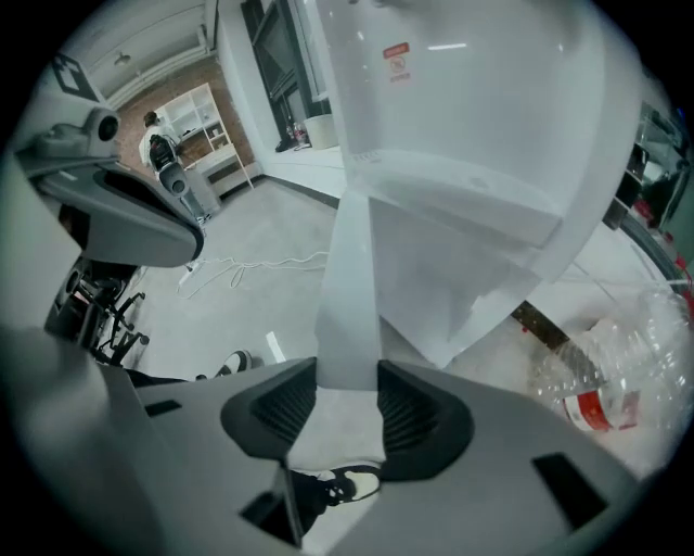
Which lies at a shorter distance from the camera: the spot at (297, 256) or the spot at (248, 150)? the spot at (297, 256)
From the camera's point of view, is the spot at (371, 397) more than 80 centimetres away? no
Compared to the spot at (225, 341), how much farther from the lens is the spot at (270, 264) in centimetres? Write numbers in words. twenty-five centimetres
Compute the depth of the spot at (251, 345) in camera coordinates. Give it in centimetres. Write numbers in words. fifty-four centimetres
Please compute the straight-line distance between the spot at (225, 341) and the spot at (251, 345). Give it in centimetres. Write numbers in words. fifteen centimetres
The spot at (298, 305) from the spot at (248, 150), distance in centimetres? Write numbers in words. three hundred ten centimetres
